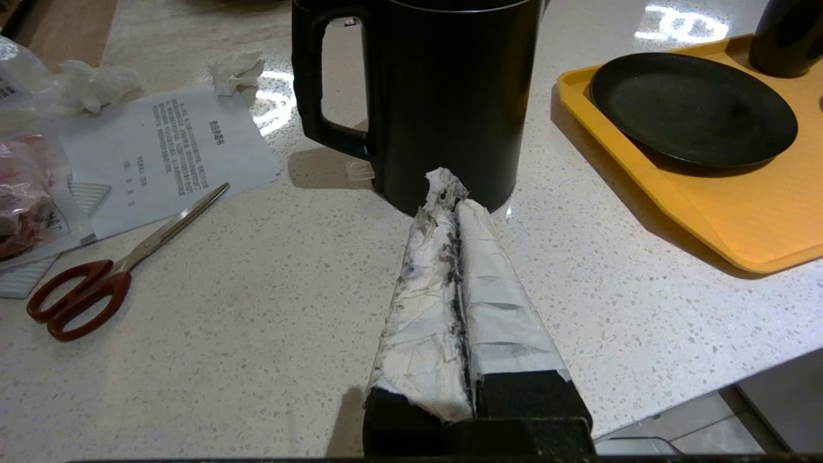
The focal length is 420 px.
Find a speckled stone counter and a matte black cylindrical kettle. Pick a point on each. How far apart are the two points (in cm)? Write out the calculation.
Speckled stone counter: at (257, 321), depth ≈ 31.9 cm
Matte black cylindrical kettle: at (451, 96), depth ≈ 28.6 cm
Difference in the image plane ≈ 21.5 cm
Depth difference = 31.9 − 28.6 = 3.3 cm
Distance = √(difference in the image plane² + depth difference²) = √(21.5² + 3.3²) = 21.8 cm
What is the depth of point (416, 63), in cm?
27.5
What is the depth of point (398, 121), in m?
0.316
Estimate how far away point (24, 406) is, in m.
0.282
